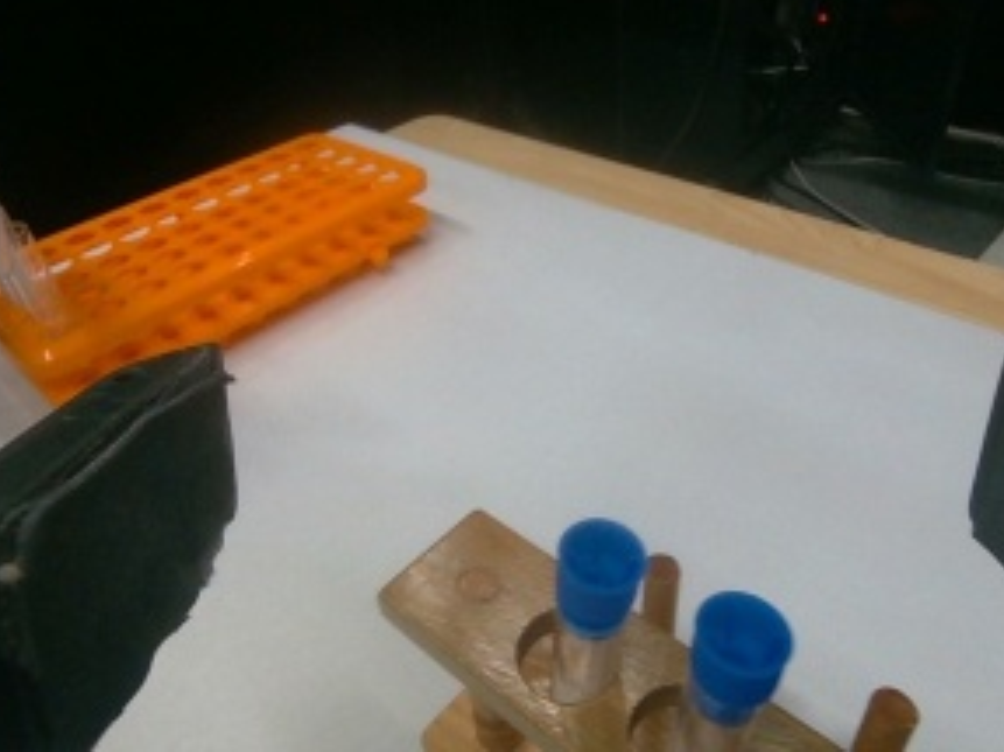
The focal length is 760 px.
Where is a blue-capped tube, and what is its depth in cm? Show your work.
Position in the image: (599, 554)
Endpoints: (559, 611), (629, 613)
Size in the image = sqrt((629 - 559)^2 + (613 - 611)^2) = 70 px
Real size ≈ 1.3 cm
Depth = focal length * real size / size in the image = 760 * 1.3 / 70 = 14.1 cm
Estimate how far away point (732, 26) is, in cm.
151.0
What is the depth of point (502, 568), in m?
0.18
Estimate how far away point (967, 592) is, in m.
0.26
